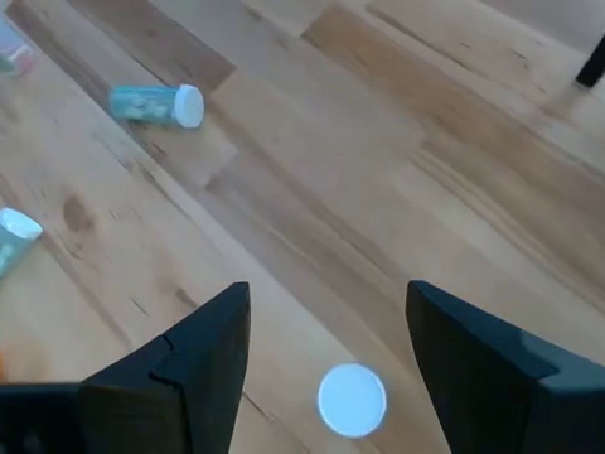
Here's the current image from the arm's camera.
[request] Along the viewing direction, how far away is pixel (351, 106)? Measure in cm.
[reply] 26.4 cm
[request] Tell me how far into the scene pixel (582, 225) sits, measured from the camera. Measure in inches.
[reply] 8.6 in
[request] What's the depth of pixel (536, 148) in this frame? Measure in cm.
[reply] 23.5 cm
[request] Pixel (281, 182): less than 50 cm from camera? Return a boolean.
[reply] true
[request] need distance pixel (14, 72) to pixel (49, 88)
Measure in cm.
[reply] 3.8 cm
